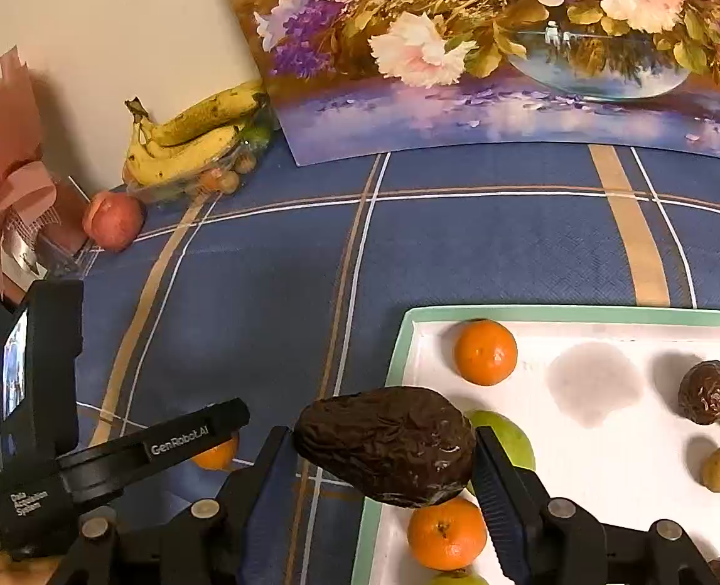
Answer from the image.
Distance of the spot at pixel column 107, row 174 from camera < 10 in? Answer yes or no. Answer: No
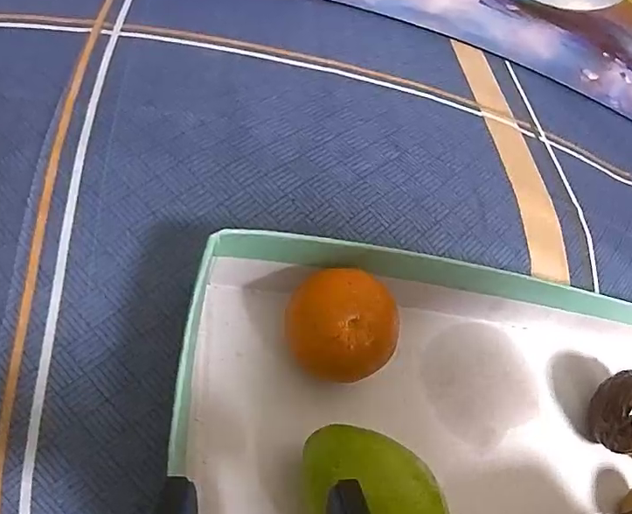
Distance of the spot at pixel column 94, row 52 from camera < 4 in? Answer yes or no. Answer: No
